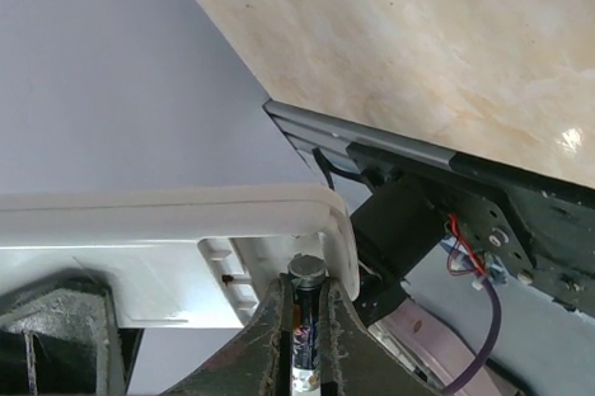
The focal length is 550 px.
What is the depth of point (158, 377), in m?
0.70
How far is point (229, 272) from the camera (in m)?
0.14
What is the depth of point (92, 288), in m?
0.14
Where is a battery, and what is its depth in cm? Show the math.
Pixel: (308, 265)
Endpoints: (307, 255), (307, 391)
Apparent span = 391 - 255 = 136 px
Physical span: about 3.3 cm
Distance = focal length * physical span / apparent span = 550 * 3.3 / 136 = 13.3 cm
